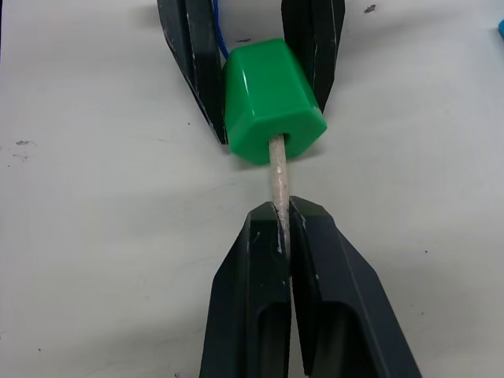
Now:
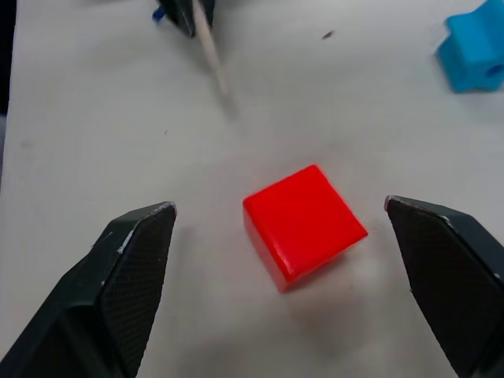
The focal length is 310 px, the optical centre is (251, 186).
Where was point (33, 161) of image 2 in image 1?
[47, 175]
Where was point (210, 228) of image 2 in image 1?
hidden
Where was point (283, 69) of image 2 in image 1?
hidden
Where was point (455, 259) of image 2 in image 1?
on the gripper
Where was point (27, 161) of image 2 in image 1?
[40, 176]
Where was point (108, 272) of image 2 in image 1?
on the gripper
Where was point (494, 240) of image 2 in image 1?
on the gripper
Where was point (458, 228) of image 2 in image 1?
on the gripper
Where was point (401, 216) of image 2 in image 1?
on the gripper
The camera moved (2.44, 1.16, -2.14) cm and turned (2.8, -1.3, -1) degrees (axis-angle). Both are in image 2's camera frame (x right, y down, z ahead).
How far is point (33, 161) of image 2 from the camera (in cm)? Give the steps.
In image 1: (47, 175)
Lens distortion: small
Corrected for the turn = (47, 175) rotated by (-2.8, 1.3, 1) degrees = (57, 187)
Disparity in y = 187 - 161 = 26 px
Pixels from centre = 187 - 186 = 1 px
Depth = (focal length · move down - pixels from centre · move ahead) / disparity = (310 · 1.16 - 1 · (-2.14)) / 26 = (359.6 - (-2.14)) / 26 = 361.74 / 26 = 13.9 cm
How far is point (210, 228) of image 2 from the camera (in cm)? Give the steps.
In image 1: hidden, so can't triangulate
Depth by eye ≈ 11.6 cm
